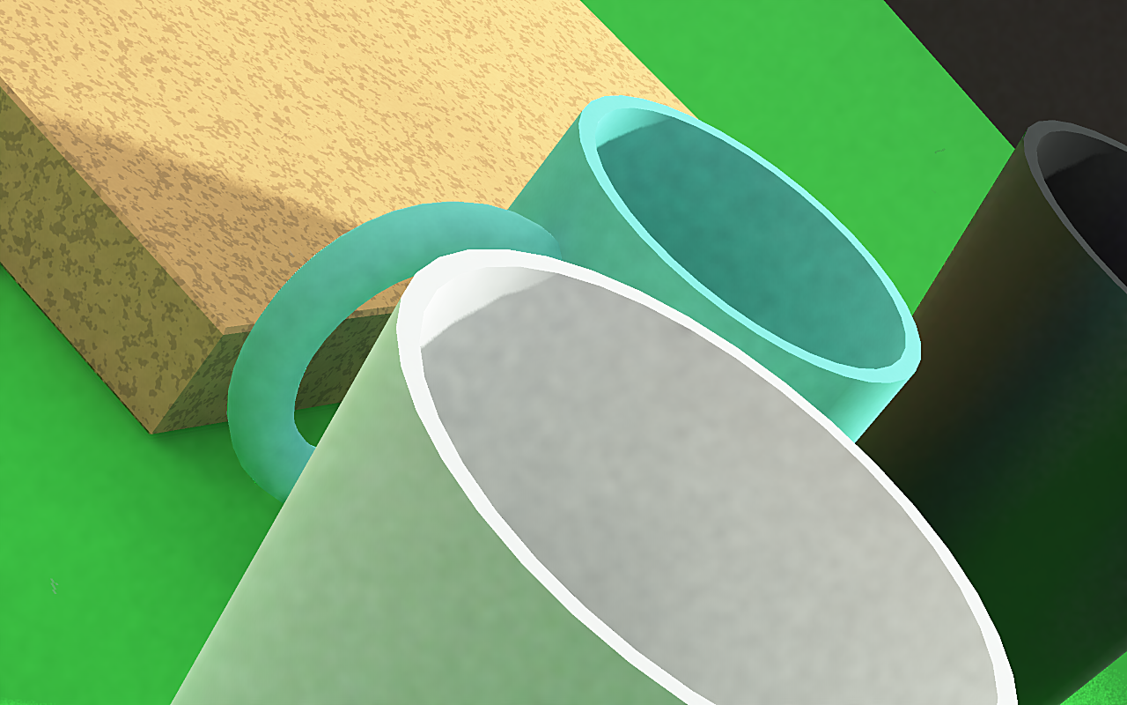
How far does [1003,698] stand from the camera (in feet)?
1.228

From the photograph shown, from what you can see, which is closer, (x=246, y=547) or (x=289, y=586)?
(x=289, y=586)

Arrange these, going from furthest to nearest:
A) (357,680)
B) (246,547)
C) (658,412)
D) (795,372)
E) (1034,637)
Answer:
(1034,637) → (246,547) → (795,372) → (658,412) → (357,680)

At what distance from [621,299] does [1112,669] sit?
12.53 inches

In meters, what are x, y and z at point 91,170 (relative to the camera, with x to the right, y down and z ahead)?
(-0.076, -0.029, 0.531)

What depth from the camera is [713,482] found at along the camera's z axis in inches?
16.04

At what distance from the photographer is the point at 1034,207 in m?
0.580

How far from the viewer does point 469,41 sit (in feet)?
2.205

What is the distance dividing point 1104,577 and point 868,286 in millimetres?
94

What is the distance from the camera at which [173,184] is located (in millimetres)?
544

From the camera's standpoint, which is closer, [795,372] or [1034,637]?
[795,372]

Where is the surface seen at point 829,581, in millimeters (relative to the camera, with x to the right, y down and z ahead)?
(33, 28, 402)

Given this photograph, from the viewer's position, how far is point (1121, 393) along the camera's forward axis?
1.869ft

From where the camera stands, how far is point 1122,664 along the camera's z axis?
0.692 m

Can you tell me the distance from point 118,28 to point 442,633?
0.861 feet

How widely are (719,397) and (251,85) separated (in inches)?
8.25

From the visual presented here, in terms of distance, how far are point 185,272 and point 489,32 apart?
0.174 m

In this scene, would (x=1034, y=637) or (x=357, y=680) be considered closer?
(x=357, y=680)

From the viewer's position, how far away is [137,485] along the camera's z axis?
514 mm

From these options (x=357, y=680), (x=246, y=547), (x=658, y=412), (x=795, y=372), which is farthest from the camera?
(x=246, y=547)

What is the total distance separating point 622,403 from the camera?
0.404 meters

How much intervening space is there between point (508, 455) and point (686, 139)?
0.136 metres

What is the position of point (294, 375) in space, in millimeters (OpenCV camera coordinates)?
(-39, 3, 480)
